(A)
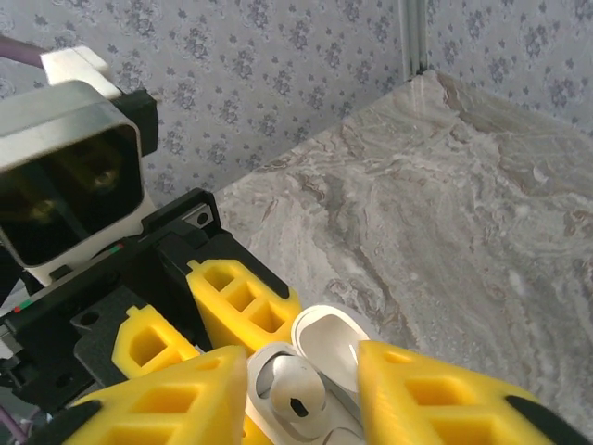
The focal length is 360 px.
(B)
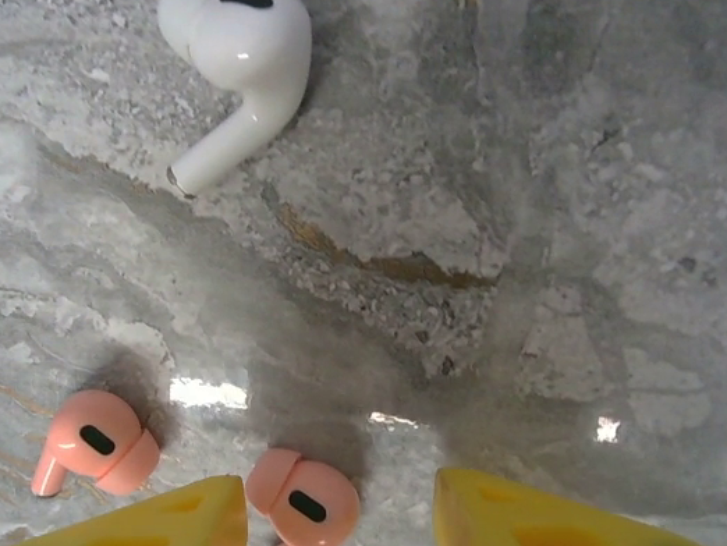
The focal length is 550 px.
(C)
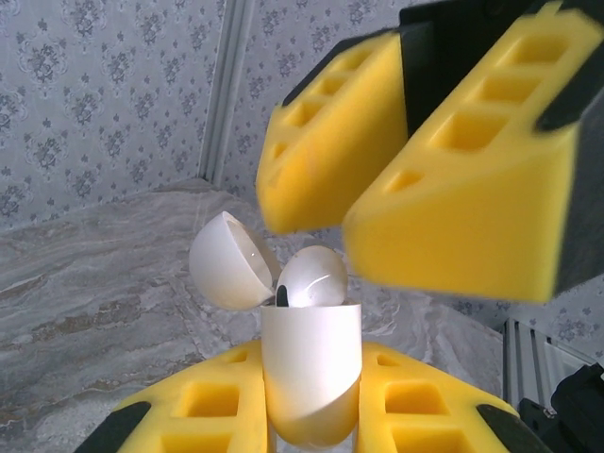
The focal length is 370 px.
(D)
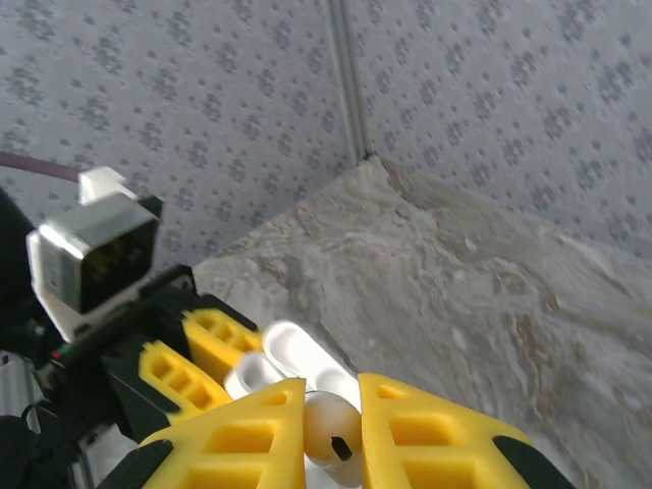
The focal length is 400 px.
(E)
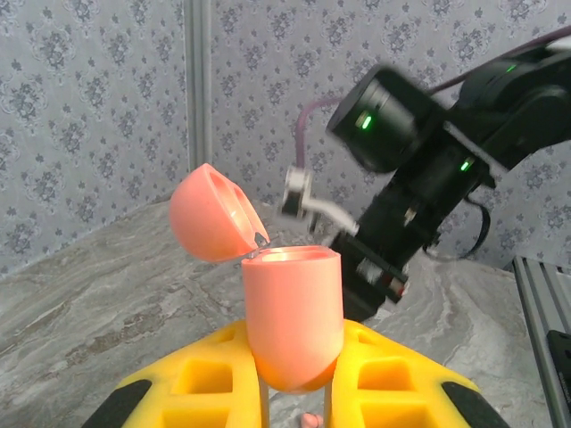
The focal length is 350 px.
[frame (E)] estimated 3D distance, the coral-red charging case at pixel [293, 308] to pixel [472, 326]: 20.5 inches
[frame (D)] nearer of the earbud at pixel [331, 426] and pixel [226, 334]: The earbud at pixel [331, 426]
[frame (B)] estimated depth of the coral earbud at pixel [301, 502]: 3.8 inches
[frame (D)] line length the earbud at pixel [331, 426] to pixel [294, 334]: 4.0 inches
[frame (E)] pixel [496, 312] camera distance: 20.8 inches
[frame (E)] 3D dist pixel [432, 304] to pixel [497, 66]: 14.6 inches
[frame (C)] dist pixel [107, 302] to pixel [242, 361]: 18.2 inches
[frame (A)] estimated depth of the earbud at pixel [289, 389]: 3.8 inches
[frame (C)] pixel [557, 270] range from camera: 2.5 inches
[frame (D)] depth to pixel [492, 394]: 17.9 inches
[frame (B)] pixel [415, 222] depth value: 3.4 inches
